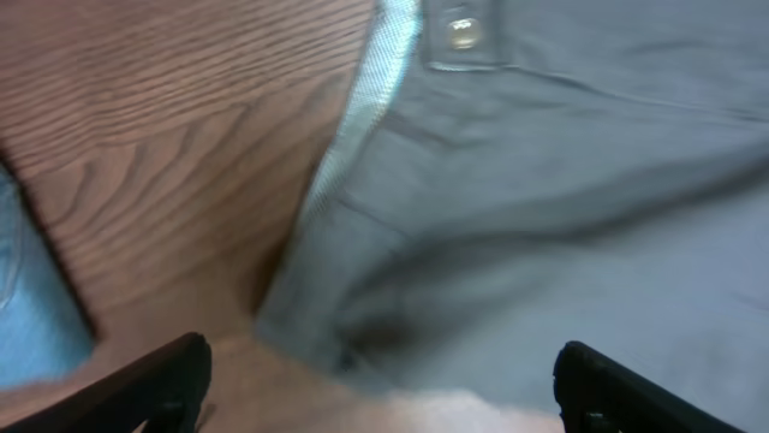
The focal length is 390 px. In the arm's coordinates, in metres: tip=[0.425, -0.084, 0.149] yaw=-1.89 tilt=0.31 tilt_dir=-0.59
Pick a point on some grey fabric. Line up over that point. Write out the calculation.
Grey fabric: pixel (543, 218)
Going straight down, the gripper lands at: (364, 235)
Error right in the image ≈ 0.110 m
Error up in the image ≈ 0.010 m
Image right, in the arm's axes = (cos(yaw), sin(yaw)) = (cos(-1.89), sin(-1.89)) = (-0.314, -0.949)
Image up, in the arm's axes = (-sin(yaw), cos(yaw)) = (0.949, -0.314)
Move = error right · image right + error up · image up = 0.110 · (-0.314, -0.949) + 0.010 · (0.949, -0.314) = (-0.025, -0.108) m
Target = tip + move = (0.425, -0.084) + (-0.025, -0.108) = (0.400, -0.192) m
Distance to move = √((-0.025)² + (-0.108)²) = 0.111 m
Already lined up (within 0.02 m)? 0.111 ≥ 0.02, so no
